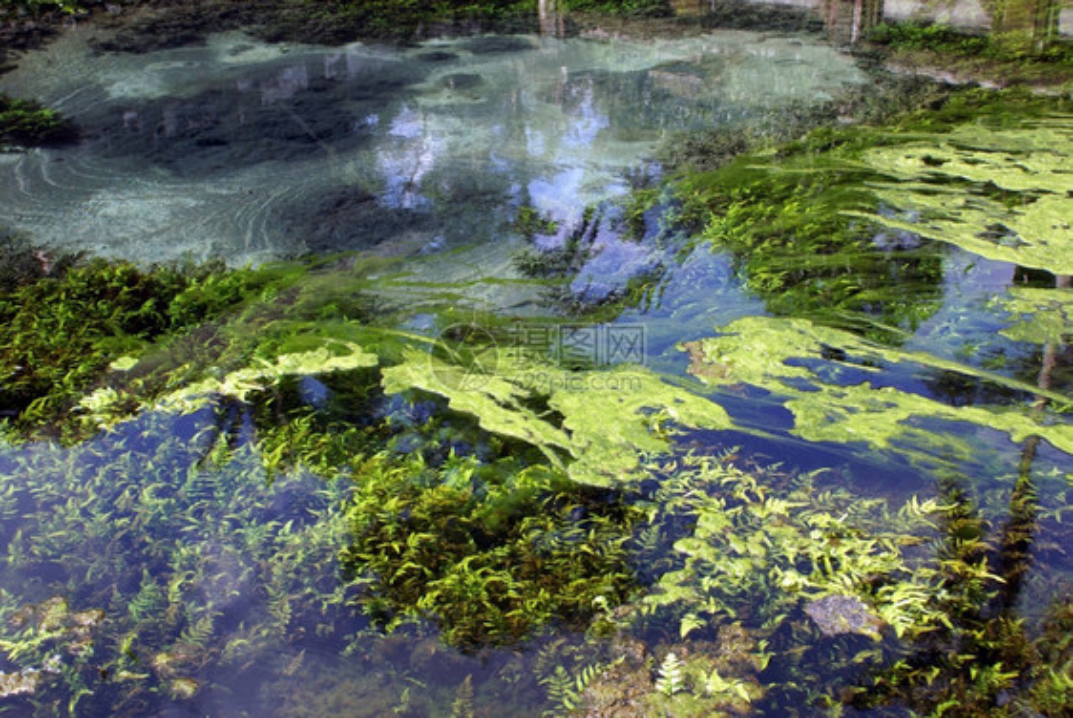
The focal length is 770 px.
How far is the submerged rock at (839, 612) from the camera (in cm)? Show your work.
Opposite edges: (806, 614), (877, 616)
Actual size ≈ 12.8 cm
Size in the image = √((877 - 806)² + (616 - 614)²) = 71 px
Distance = focal length × actual size / size in the image = 770 × 12.8 / 71 = 138.8 cm
